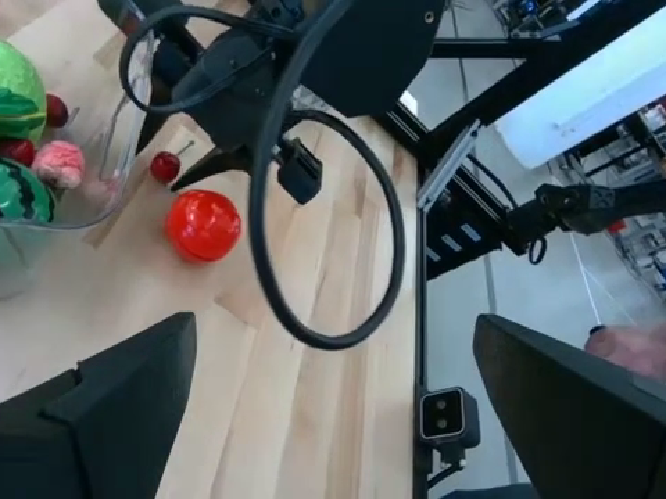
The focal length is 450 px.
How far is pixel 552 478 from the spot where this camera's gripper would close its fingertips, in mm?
51

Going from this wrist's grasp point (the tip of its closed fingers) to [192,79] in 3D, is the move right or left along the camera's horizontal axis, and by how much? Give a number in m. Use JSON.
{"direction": "left", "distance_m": 0.076}

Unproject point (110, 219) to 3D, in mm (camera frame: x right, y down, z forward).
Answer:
(-155, -21, 300)

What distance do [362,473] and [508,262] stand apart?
2974 mm

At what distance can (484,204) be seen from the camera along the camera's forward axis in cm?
79.7

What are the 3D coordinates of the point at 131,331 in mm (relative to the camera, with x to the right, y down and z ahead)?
(-129, 53, 276)

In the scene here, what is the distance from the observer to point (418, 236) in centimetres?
60.7

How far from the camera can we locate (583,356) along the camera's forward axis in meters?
0.09

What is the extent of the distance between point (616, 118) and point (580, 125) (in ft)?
0.82

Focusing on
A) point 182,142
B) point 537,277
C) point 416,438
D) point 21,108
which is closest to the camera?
point 21,108

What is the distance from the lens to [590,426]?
0.07 meters

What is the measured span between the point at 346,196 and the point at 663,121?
196.81 inches

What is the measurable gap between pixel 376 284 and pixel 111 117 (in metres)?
0.30

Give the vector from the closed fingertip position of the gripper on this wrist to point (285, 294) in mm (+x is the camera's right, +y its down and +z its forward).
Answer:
(-43, 19, 276)

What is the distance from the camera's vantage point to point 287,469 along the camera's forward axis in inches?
12.32

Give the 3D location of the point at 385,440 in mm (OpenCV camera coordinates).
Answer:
(44, 167, 395)

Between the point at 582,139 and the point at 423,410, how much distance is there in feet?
13.77

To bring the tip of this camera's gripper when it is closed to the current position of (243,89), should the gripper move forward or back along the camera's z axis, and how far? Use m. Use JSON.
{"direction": "forward", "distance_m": 0.122}

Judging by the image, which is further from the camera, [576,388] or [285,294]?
[285,294]

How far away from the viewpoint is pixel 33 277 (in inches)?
9.74

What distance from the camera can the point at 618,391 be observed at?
0.231 ft

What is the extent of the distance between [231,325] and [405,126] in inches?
18.91

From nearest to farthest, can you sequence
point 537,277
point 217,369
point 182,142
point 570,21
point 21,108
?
1. point 21,108
2. point 217,369
3. point 182,142
4. point 570,21
5. point 537,277

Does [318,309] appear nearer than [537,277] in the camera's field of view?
Yes

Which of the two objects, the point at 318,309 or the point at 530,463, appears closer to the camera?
the point at 530,463

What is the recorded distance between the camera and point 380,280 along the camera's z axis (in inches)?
19.61

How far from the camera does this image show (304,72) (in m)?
0.21
